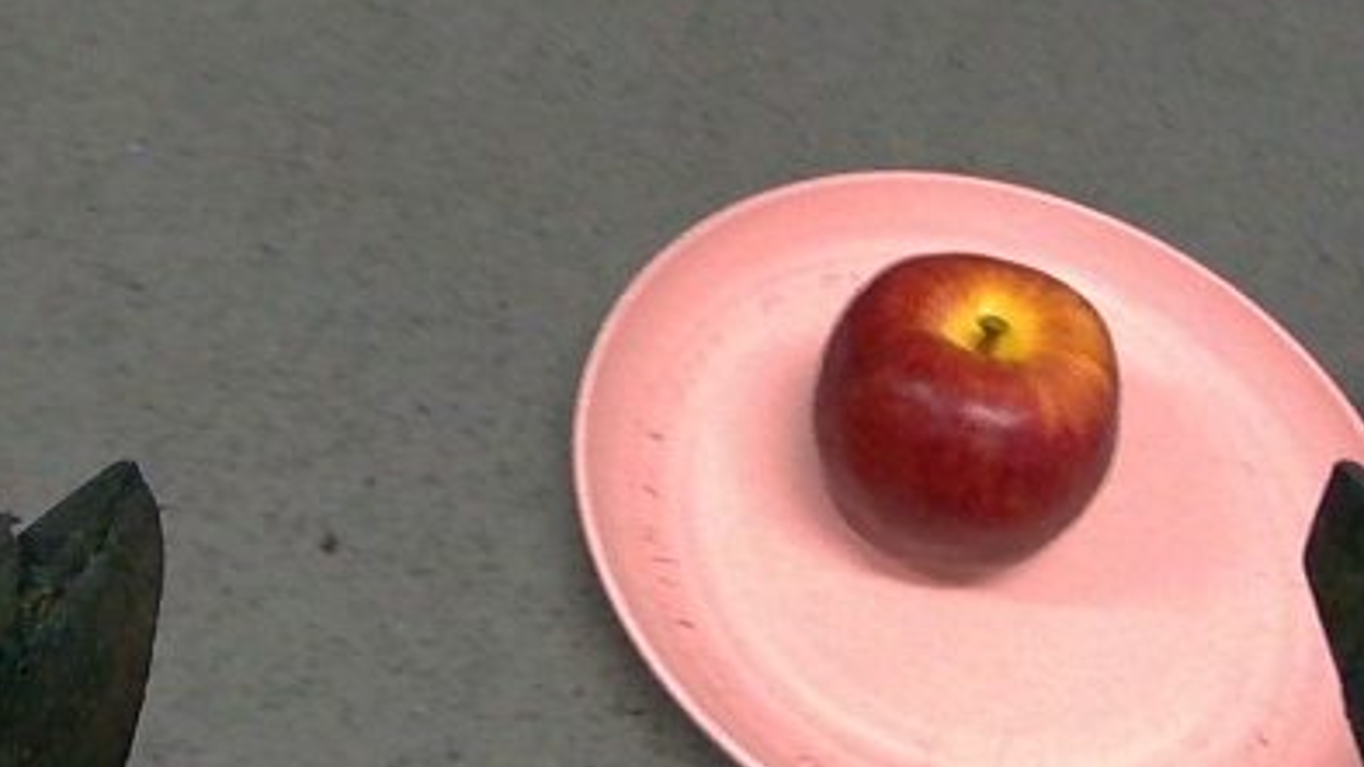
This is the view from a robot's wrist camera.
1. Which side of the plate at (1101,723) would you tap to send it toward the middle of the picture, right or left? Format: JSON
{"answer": "right"}
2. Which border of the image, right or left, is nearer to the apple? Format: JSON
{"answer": "right"}
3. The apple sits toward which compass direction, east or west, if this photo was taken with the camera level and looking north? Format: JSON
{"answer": "east"}
